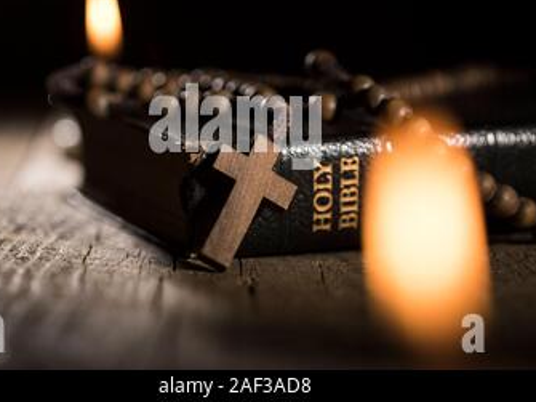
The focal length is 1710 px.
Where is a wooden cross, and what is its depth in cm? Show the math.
Pixel: (245, 197)
Opposite edges: (215, 263), (269, 141)
Apparent span = √((269 − 215)² + (263 − 141)²) = 133 px
True span ≈ 4.2 cm
Depth = focal length × true span ÷ apparent span = 1710 × 4.2 ÷ 133 = 54.0 cm
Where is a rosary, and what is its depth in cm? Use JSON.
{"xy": [333, 104], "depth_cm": 57.5}
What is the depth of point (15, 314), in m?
0.50
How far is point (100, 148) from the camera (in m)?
0.62
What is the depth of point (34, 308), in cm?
50.5
